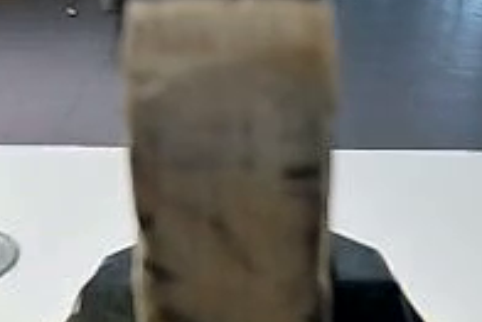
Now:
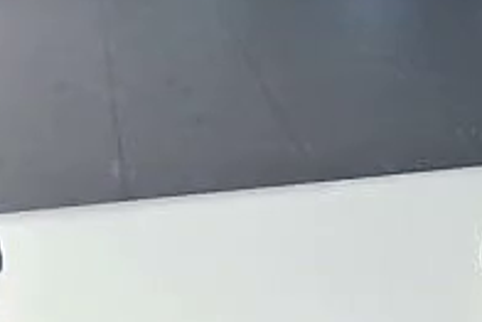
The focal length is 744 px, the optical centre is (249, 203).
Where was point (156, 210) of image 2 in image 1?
hidden
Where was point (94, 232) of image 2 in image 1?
hidden
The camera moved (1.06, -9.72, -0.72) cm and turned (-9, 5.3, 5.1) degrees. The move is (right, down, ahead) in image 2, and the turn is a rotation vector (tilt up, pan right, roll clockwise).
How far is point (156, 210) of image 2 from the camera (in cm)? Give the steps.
Same point in image 1: hidden, so can't triangulate
Depth by eye ≈ 41.1 cm
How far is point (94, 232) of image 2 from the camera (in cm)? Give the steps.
Same point in image 1: hidden, so can't triangulate
Depth by eye ≈ 39.3 cm
